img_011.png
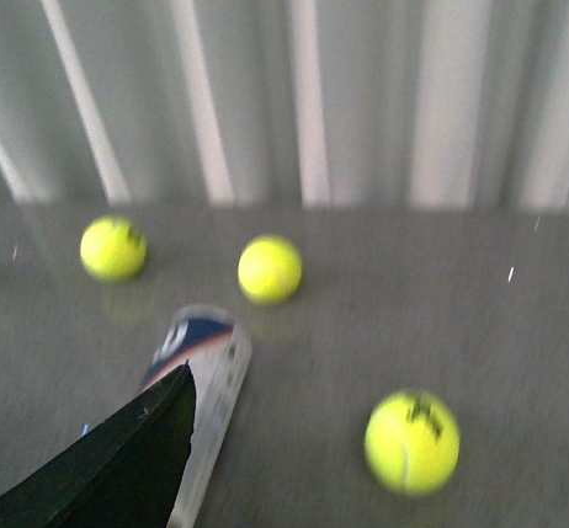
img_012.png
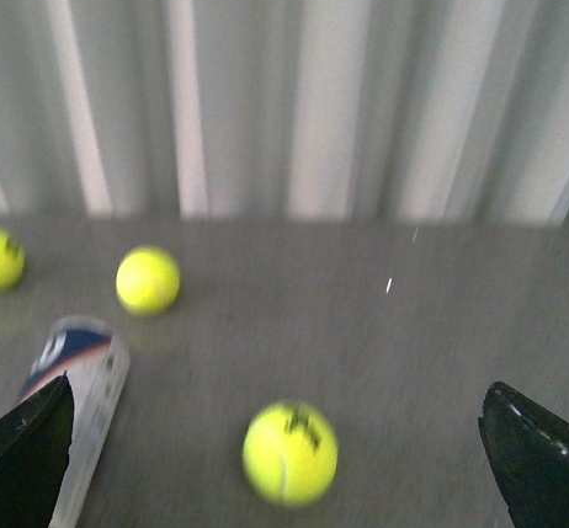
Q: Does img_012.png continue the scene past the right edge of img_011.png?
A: yes
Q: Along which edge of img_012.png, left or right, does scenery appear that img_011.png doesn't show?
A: right
